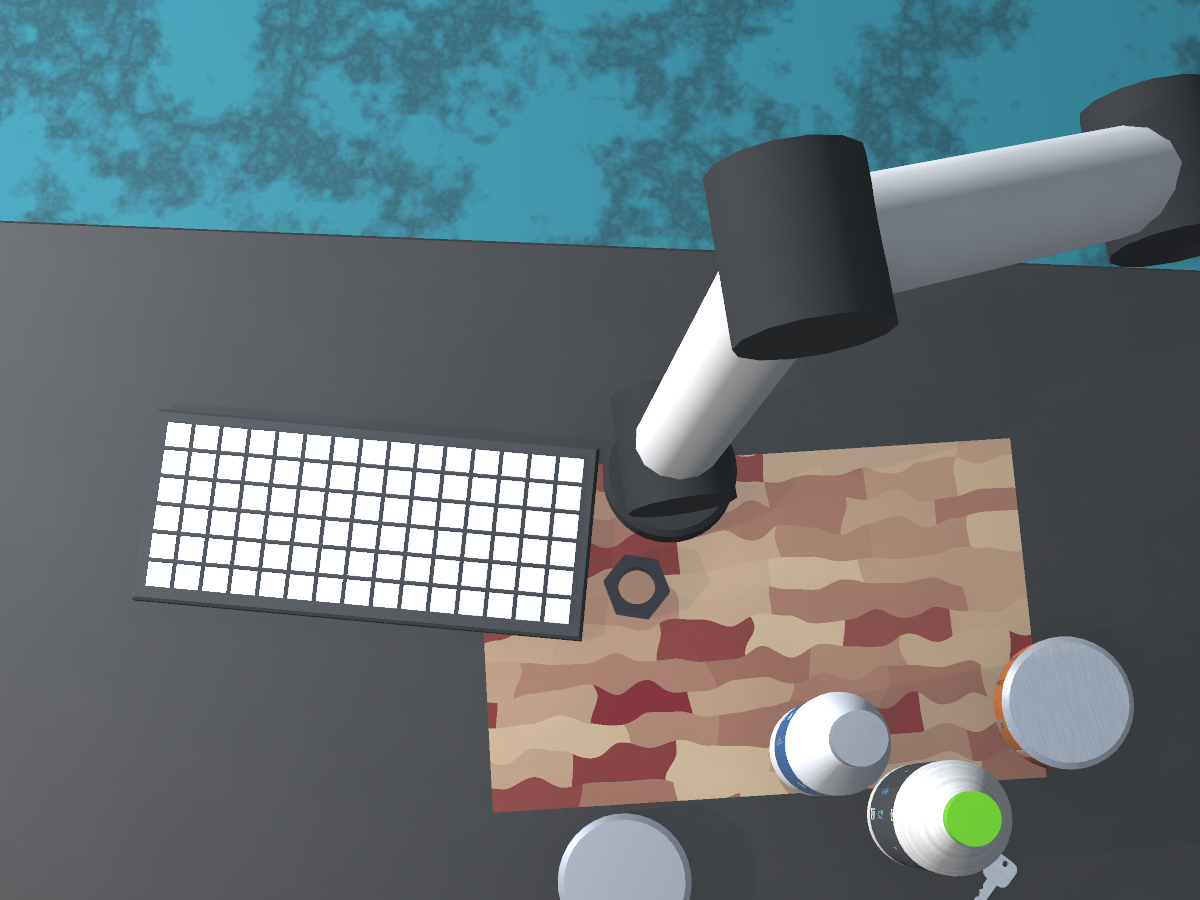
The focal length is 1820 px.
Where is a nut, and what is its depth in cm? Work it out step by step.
Location: (642, 566)
Opposite edges: (604, 581), (669, 592)
Apparent span = sqrt((669 - 604)^2 + (592 - 581)^2) = 66 px
True span ≈ 4.4 cm
Depth = focal length * true span / apparent span = 1820 * 4.4 / 66 = 121.3 cm
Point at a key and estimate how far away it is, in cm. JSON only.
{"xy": [997, 876], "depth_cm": 118.1}
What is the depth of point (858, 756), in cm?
97.2
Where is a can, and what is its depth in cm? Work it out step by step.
Location: (1063, 703)
Opposite edges: (994, 703), (1133, 703)
Apparent span = 1133 - 994 = 139 px
True span ≈ 8.8 cm
Depth = focal length * true span / apparent span = 1820 * 8.8 / 139 = 115.2 cm
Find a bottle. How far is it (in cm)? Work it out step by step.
Location: (940, 817)
Opposite edges: (939, 761), (939, 873)
Apparent span = 873 - 761 = 112 px
True span ≈ 6.4 cm
Depth = focal length * true span / apparent span = 1820 * 6.4 / 112 = 104.0 cm
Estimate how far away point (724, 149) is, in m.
2.163
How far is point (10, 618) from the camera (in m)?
1.223
